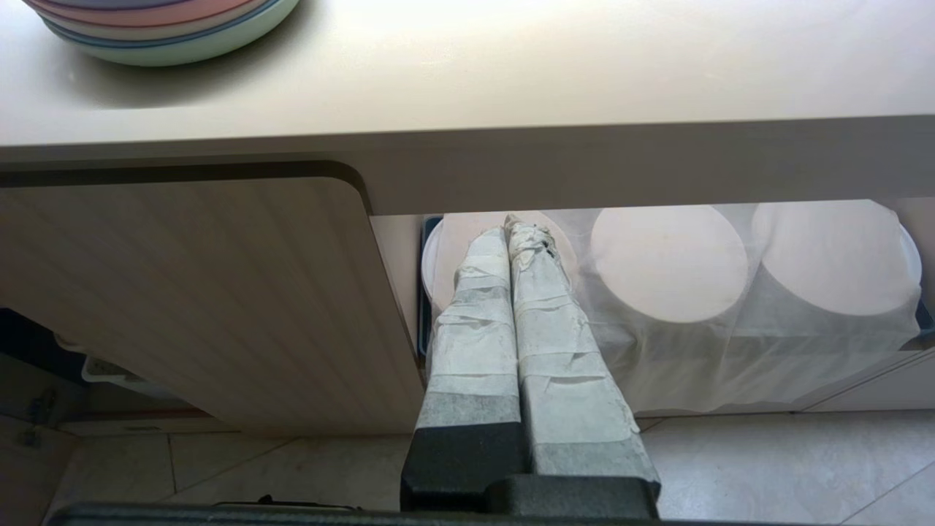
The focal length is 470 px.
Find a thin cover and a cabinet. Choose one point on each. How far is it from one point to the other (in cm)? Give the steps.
Thin cover: at (737, 292), depth ≈ 69.7 cm
Cabinet: at (197, 292), depth ≈ 47.6 cm
Offset in the image plane ≈ 68.5 cm
Depth offset = 69.7 − 47.6 = 22.1 cm
Total distance = √(offset in the image plane² + depth offset²) = √(68.5² + 22.1²) = 72.0 cm
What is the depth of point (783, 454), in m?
1.06
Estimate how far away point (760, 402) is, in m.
0.99
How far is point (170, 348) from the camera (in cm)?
60.0
